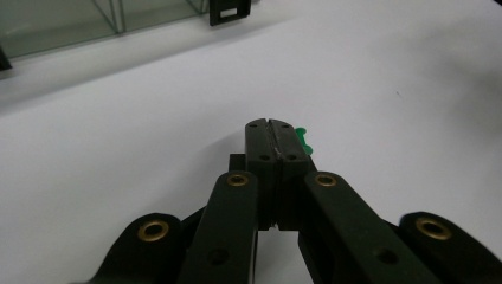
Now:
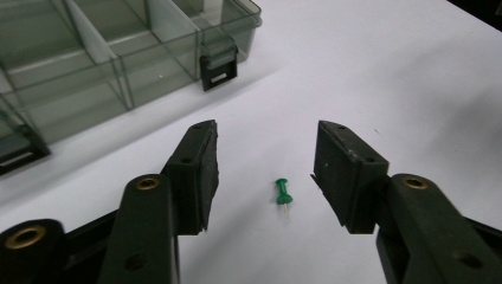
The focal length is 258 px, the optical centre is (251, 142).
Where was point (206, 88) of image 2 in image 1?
[213, 23]
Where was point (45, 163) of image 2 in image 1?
[4, 81]
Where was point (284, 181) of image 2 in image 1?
[303, 132]
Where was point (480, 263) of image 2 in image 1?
on the gripper
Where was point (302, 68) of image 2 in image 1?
[319, 20]
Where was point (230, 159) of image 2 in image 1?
[239, 103]
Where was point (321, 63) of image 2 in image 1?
[339, 18]
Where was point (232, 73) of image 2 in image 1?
[244, 11]
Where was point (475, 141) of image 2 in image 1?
[495, 116]
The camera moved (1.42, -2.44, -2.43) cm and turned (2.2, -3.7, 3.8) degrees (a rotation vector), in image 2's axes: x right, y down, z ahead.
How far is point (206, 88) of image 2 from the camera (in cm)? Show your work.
In image 1: (213, 23)
Lens distortion: small
With the camera's turn undone = (213, 23) rotated by (-2.2, 3.7, -3.8) degrees = (223, 38)
Shift in y = 38 − 88 = -50 px
Pixels from centre = 38 − 142 = -104 px
Depth = (focal length × move down − pixels from centre × move ahead) / shift = (258 × (-2.44) − (-104) × (-2.43)) / (-50) = (-629.52 − 252.72) / (-50) = -882.24 / (-50) = 17.6 cm
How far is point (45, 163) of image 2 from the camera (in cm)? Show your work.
In image 1: (4, 81)
Lens distortion: small
With the camera's turn undone = (4, 81) rotated by (-2.2, 3.7, -3.8) degrees = (33, 109)
Shift in y = 109 − 163 = -54 px
Pixels from centre = 109 − 142 = -33 px
Depth = (focal length × move down − pixels from centre × move ahead) / shift = (258 × (-2.44) − (-33) × (-2.43)) / (-54) = (-629.52 − 80.19) / (-54) = -709.71 / (-54) = 13.1 cm
